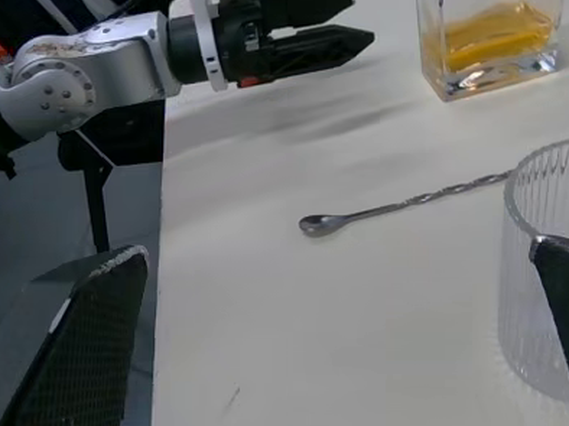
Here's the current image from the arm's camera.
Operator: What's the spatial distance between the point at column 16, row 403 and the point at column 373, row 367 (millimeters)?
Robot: About 237 mm
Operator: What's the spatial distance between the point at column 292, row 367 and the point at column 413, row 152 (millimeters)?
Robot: About 180 mm
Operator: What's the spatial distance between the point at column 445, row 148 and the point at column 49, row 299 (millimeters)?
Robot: About 350 mm
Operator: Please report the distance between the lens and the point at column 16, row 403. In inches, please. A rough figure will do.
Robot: About 2 in
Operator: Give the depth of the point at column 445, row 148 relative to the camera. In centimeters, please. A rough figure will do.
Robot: About 39 cm
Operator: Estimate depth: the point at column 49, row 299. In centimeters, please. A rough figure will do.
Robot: About 7 cm
